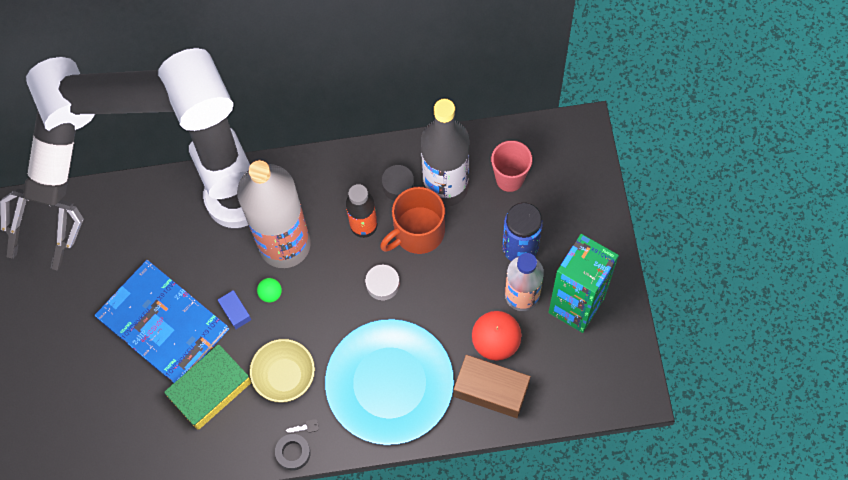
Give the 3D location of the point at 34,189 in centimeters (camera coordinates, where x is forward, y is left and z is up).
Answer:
(209.3, 59.9, 7.8)

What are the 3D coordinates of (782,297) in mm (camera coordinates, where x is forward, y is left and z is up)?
(3139, -827, -133)

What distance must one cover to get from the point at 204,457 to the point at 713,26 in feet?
6.068

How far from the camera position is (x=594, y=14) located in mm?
3406

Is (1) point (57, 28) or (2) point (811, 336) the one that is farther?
(2) point (811, 336)

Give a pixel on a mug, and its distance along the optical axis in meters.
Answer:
[417,221], 2.283 meters

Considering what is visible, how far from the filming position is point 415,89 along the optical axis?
2837 mm

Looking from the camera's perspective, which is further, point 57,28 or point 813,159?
point 813,159

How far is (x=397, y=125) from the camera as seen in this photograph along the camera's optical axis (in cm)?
298.7

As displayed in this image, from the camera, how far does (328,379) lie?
218.1 centimetres

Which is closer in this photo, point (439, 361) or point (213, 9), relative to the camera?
point (439, 361)

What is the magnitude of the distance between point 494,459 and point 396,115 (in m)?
0.791

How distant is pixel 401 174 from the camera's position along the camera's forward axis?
2284 mm

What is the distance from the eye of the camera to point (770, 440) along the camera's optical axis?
302.5 centimetres

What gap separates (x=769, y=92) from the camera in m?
3.321

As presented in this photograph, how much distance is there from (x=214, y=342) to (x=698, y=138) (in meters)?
1.519

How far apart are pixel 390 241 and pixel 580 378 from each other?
1.274 feet

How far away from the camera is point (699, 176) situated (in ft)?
10.657
